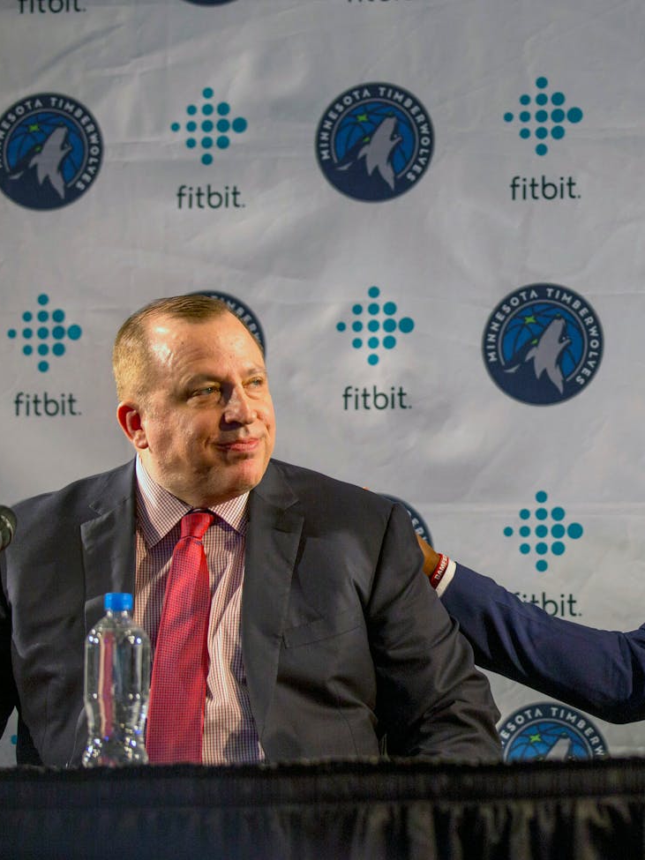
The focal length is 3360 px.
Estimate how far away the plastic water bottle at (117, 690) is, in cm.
388.2
